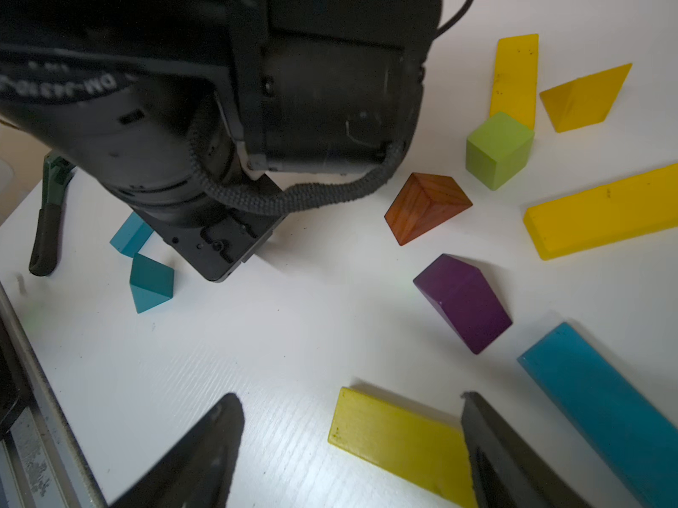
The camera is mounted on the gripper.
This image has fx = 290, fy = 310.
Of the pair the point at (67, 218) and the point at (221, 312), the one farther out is the point at (67, 218).
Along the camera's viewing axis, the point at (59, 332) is 30.6 centimetres out.
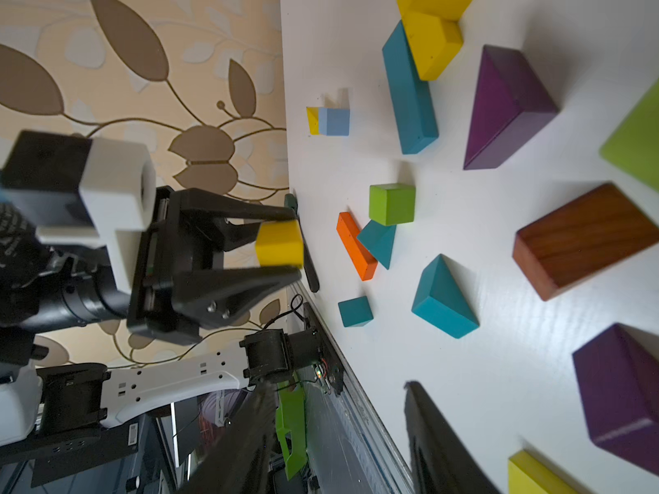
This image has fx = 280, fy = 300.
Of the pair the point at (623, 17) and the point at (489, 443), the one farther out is the point at (489, 443).
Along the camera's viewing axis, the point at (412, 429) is 8.6 centimetres out.
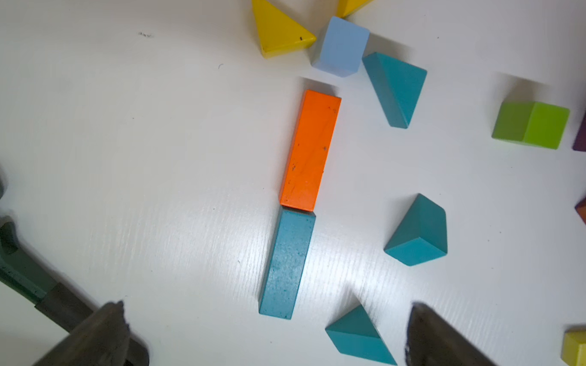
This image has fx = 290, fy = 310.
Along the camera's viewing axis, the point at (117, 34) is 20.3 centimetres out.
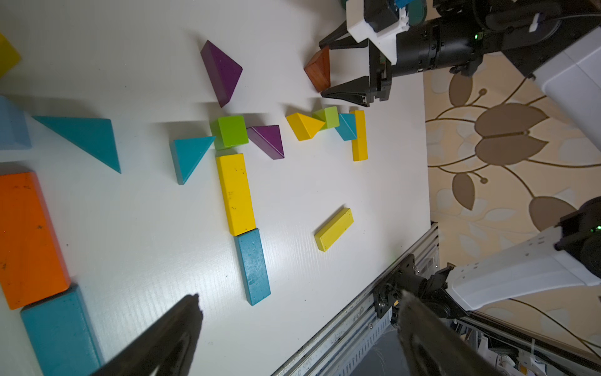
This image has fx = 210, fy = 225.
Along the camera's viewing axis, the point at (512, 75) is 52.2 centimetres out.
